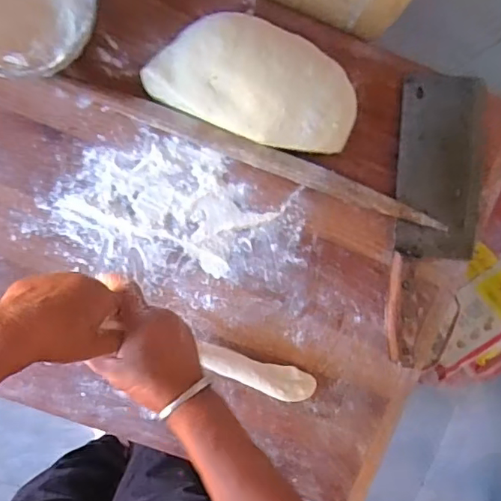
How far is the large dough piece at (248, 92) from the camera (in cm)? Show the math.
Endpoints: (155, 55), (350, 136)
Actual span ≈ 20.8 cm
Span in the image = √((350 − 155)² + (136 − 55)²) = 211 px
Focal length ≈ 530 px
Depth = focal length × actual span ÷ span in the image = 530 × 20.8 ÷ 211 = 52.2 cm
